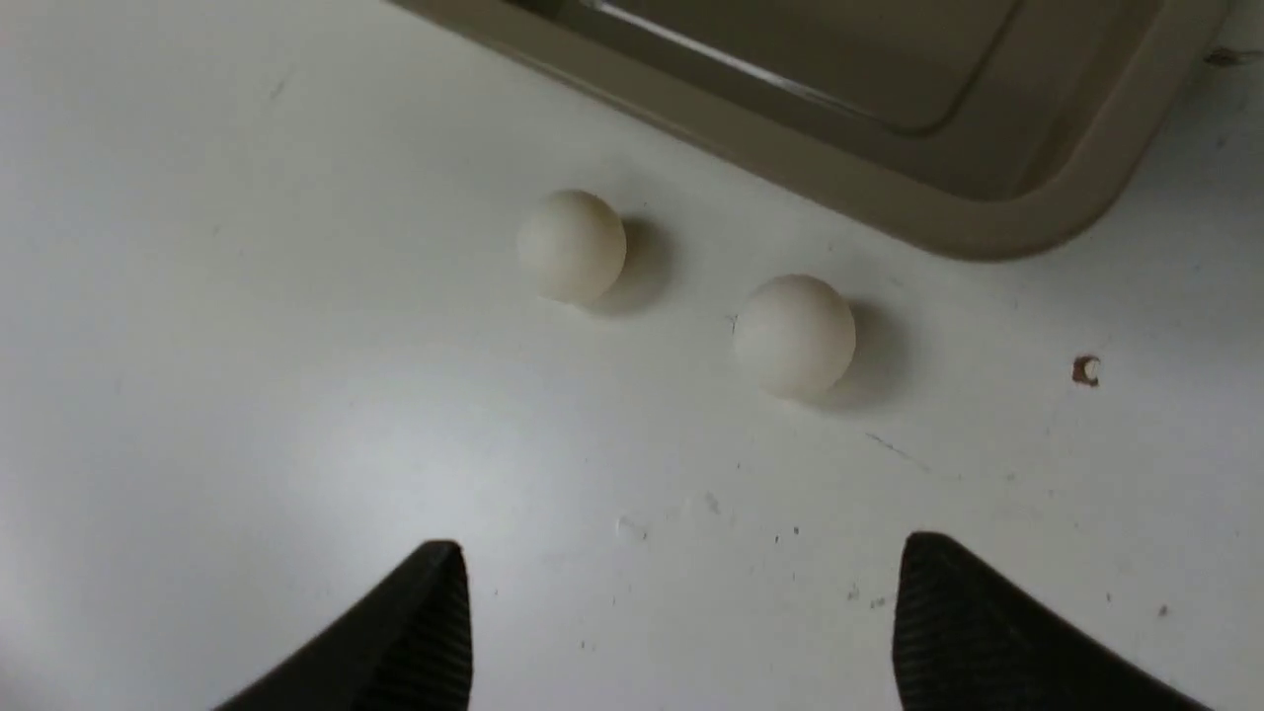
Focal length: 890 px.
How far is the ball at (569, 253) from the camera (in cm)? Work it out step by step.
Physical size ≈ 4.0 cm
Opposite edges: (547, 298), (597, 198)
Apparent size = √((597 − 547)² + (298 − 198)²) = 112 px
Depth = focal length × physical size ÷ apparent size = 890 × 4.0 ÷ 112 = 31.8 cm
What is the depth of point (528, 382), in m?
0.341
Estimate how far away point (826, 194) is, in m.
0.235
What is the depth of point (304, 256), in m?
0.386
